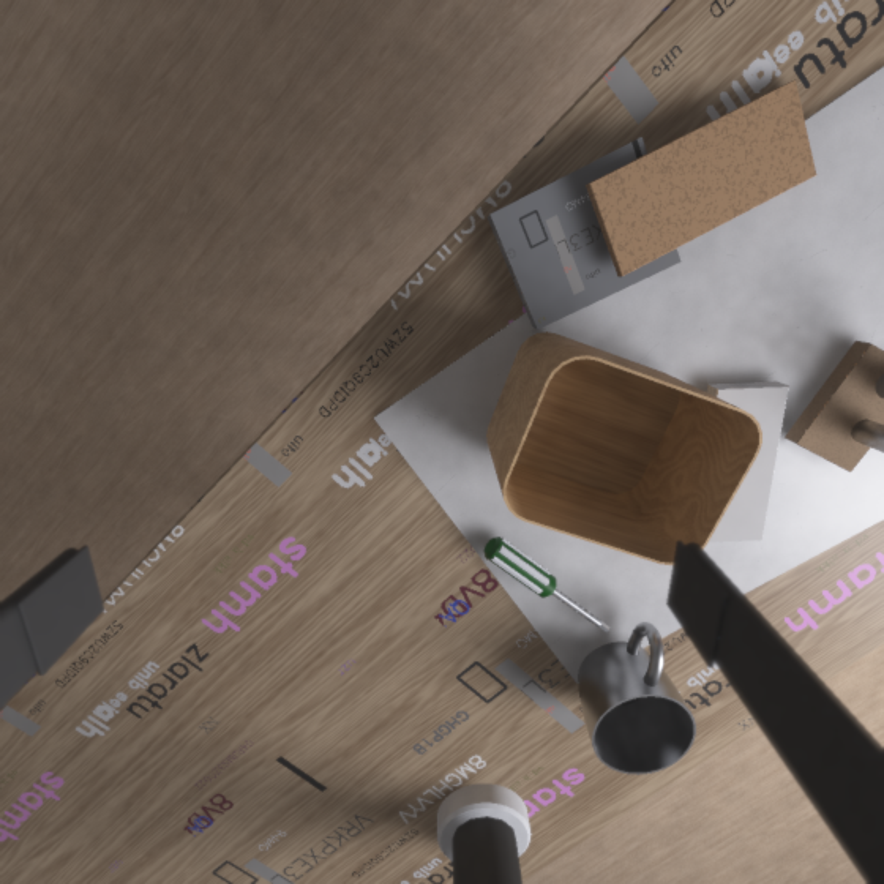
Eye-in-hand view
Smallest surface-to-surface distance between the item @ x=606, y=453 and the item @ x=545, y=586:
5.8 centimetres
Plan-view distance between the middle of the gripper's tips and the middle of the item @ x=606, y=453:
13.0 centimetres
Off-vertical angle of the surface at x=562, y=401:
90 deg
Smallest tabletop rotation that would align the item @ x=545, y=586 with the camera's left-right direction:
39 deg
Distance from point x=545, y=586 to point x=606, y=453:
11.4 centimetres
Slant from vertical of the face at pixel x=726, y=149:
78 deg
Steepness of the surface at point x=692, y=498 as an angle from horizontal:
90 deg
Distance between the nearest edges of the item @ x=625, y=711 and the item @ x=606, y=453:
9.9 centimetres
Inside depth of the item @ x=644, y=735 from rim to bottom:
6.1 centimetres
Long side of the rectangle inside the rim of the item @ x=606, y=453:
12.5 centimetres
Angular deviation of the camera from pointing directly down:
19 deg
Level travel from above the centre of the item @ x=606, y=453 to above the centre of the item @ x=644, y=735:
24.1 centimetres
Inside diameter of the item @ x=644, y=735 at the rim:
7.7 centimetres
